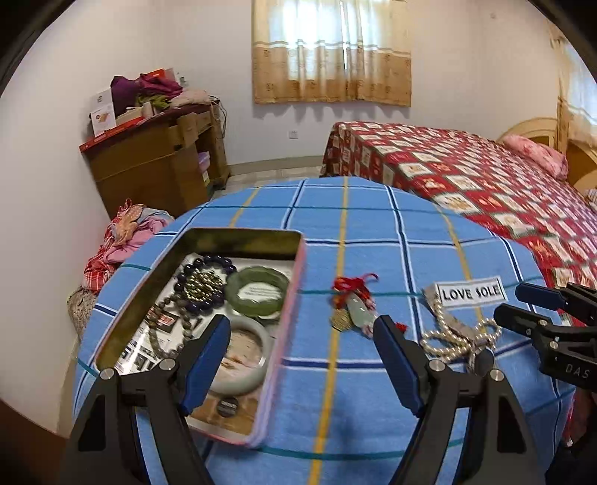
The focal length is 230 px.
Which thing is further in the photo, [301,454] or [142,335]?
[142,335]

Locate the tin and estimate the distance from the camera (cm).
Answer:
(239, 235), 25.3 cm

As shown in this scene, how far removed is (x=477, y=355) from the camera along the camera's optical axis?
5.56 inches

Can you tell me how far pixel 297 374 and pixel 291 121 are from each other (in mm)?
2186

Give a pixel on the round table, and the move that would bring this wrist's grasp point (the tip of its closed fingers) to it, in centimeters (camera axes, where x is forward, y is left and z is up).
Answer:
[373, 231], offset (16.1, -9.6, 6.8)

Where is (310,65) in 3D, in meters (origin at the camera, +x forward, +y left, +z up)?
(1.467, -0.077, 1.649)

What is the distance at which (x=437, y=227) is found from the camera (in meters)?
0.28

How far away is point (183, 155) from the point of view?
0.98 m

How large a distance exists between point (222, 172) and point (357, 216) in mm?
1847

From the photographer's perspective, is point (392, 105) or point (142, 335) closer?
point (142, 335)

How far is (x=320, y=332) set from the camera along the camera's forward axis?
196mm

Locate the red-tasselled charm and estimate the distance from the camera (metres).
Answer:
(353, 299), 0.214 metres

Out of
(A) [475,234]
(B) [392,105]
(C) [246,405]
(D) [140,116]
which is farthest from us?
(B) [392,105]

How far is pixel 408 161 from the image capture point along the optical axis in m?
0.57

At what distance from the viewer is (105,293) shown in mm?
220

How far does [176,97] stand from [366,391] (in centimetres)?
166.9

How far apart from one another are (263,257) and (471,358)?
0.24 meters

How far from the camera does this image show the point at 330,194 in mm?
370

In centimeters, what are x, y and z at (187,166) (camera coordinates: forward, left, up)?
(106.2, 61.4, 48.7)

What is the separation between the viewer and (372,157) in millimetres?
730
